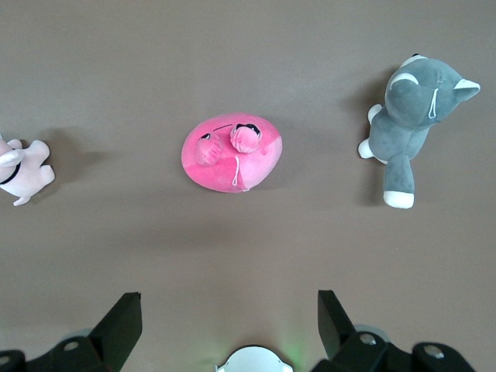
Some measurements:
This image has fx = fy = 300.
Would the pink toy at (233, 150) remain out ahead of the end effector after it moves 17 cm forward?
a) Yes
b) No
a)
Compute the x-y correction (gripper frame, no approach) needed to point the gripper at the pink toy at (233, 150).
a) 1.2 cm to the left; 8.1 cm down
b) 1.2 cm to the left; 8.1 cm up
b)
